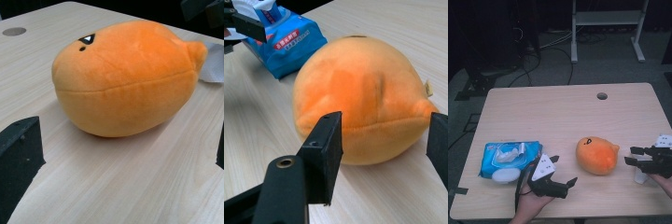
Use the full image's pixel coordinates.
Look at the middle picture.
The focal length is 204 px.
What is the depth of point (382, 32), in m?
0.414
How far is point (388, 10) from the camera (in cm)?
48.5
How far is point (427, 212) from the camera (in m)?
0.171
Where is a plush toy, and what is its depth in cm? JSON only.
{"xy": [364, 98], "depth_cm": 14.4}
